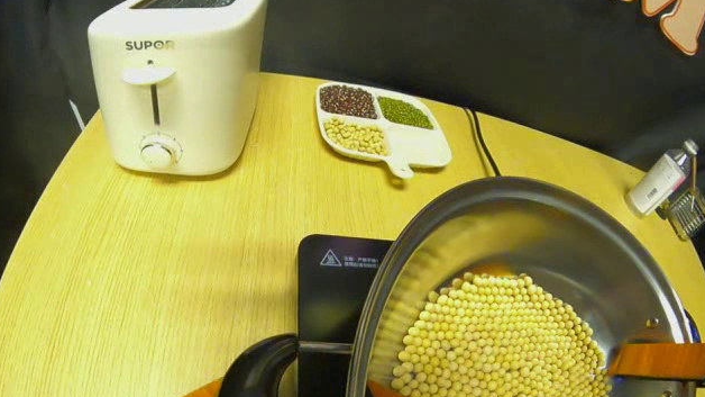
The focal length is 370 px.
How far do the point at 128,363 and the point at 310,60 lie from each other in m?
0.451

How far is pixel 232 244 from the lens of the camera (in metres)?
0.254

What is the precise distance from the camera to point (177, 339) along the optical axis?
0.622 ft

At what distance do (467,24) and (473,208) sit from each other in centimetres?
38.0

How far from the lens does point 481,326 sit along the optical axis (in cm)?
19.1

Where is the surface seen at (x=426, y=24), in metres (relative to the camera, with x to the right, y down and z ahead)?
(0.106, -0.264, 0.422)

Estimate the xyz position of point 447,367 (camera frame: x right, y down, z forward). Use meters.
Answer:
(0.054, 0.099, 0.168)

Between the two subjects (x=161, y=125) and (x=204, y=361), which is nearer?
(x=204, y=361)

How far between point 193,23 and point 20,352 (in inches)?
10.96

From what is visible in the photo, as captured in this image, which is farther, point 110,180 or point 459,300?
point 110,180

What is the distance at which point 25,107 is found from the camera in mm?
339

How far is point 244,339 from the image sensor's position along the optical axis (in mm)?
204

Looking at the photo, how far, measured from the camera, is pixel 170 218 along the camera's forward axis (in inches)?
10.01

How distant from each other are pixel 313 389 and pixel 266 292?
0.106 metres

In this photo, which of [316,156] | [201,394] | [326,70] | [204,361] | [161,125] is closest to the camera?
[201,394]

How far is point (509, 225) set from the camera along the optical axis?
0.666ft

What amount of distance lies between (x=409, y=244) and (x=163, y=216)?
20.4cm

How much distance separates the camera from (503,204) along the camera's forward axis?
0.620 ft

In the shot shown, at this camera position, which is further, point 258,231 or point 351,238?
point 258,231

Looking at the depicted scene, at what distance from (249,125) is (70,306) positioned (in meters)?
0.257

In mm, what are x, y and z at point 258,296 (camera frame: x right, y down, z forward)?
(-63, 75, 230)

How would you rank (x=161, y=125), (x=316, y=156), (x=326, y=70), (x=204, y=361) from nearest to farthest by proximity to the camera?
1. (x=204, y=361)
2. (x=161, y=125)
3. (x=316, y=156)
4. (x=326, y=70)

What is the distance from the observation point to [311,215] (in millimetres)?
296
